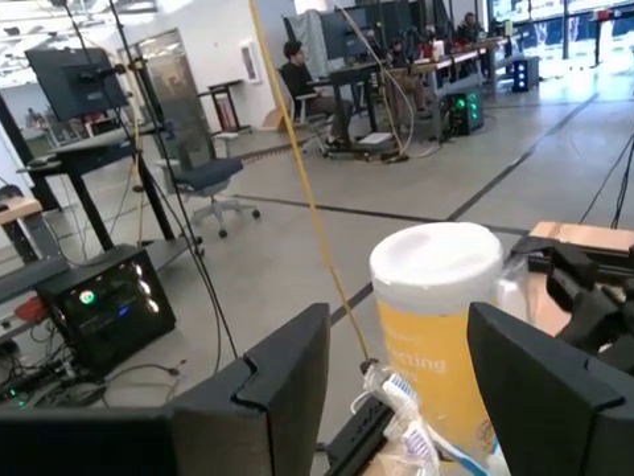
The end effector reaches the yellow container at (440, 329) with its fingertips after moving 5.0 centimeters right, 11.2 centimeters down and 17.6 centimeters forward.
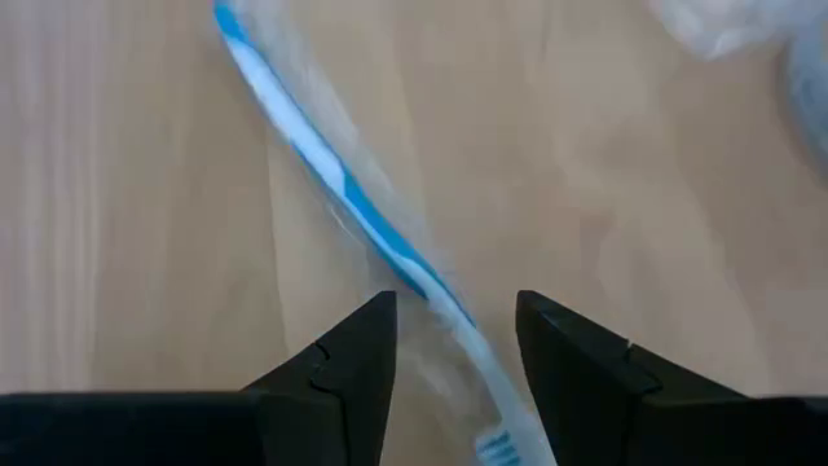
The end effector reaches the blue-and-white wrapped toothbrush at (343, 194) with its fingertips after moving 3.2 centimeters left, 2.3 centimeters up and 2.5 centimeters forward.
